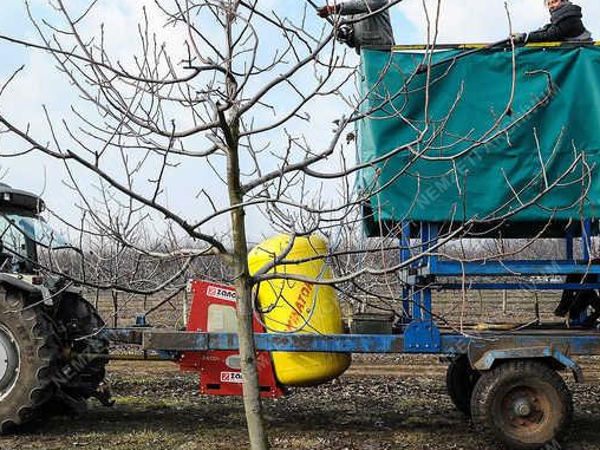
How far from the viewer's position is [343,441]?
24.6ft

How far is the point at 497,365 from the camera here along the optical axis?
6893 mm

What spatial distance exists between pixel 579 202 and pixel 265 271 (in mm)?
3132

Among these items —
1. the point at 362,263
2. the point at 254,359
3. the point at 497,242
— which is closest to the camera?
the point at 254,359

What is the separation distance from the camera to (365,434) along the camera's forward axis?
7.86m

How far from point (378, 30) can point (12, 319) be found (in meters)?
4.24

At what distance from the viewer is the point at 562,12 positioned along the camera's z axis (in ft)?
22.8

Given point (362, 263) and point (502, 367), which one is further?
point (502, 367)

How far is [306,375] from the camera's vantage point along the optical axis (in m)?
7.54

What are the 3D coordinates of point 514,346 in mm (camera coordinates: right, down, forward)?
(1781, 1013, 6787)

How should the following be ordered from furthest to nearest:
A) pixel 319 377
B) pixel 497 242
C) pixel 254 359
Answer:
pixel 319 377 > pixel 497 242 > pixel 254 359

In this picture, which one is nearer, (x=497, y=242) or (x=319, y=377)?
(x=497, y=242)

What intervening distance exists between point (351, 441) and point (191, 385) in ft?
13.4

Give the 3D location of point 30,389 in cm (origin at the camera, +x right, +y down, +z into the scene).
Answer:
(-250, 152, 743)

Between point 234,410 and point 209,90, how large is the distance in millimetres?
5799

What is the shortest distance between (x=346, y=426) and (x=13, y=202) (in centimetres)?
403

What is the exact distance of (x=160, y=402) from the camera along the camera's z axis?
31.6 feet

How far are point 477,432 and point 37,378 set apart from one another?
158 inches

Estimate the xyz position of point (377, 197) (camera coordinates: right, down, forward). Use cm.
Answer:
(63, -22, 668)

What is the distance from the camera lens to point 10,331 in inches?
297

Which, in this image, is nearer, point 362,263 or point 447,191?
point 362,263

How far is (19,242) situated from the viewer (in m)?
7.88

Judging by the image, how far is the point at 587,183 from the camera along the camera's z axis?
20.9 ft
